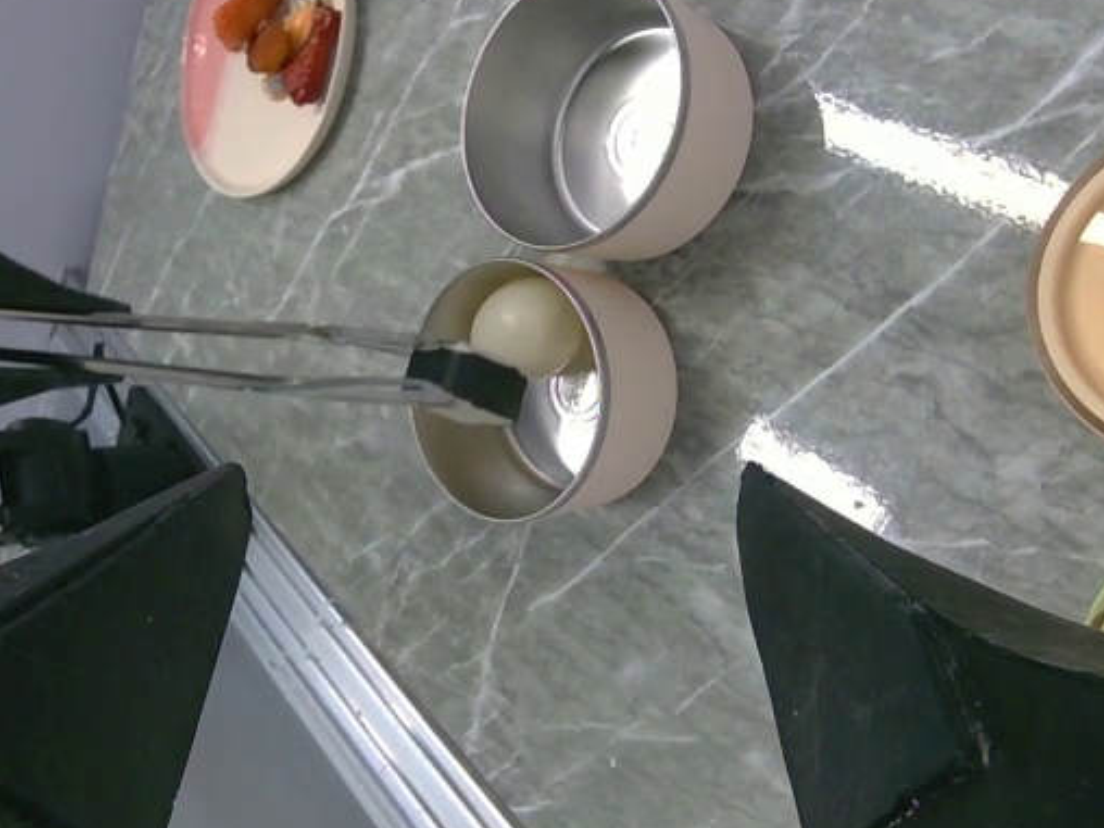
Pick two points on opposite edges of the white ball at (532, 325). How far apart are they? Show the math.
Real size ≈ 5.0 cm
Endpoints: (486, 301), (580, 350)
Size in pixels = √((580 - 486)² + (350 - 301)²) = 106 px
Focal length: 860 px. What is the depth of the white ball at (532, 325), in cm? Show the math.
Distance = focal length · real size / size in pixels = 860 · 5.0 / 106 = 40.6 cm
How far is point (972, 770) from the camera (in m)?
0.071
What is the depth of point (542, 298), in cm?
39.5
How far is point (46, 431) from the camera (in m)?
0.596
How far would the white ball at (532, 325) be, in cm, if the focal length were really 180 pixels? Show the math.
Distance = focal length · real size / size in pixels = 180 · 5.0 / 106 = 8.5 cm
